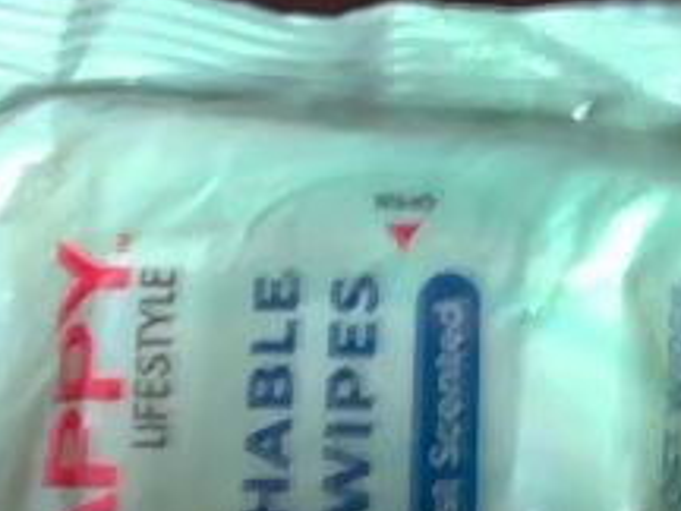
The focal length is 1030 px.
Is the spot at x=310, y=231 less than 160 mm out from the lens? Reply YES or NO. YES
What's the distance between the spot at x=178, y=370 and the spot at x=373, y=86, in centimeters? around 3.4 cm
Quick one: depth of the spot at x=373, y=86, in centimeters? around 9.5 cm
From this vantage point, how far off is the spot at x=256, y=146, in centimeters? around 8.3 cm
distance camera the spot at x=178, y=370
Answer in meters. around 0.077 m
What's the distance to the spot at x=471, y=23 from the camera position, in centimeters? around 9.8 cm
